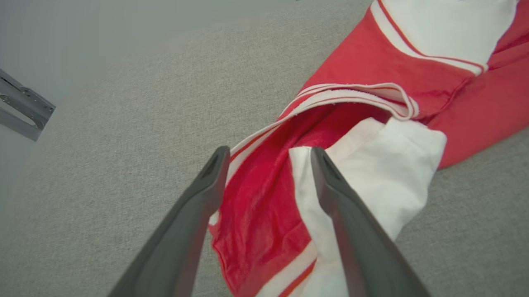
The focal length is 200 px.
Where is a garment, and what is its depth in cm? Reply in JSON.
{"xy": [421, 57], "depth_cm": 17.3}
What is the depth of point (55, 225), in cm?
18.5
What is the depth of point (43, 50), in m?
0.589
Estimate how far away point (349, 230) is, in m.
0.066
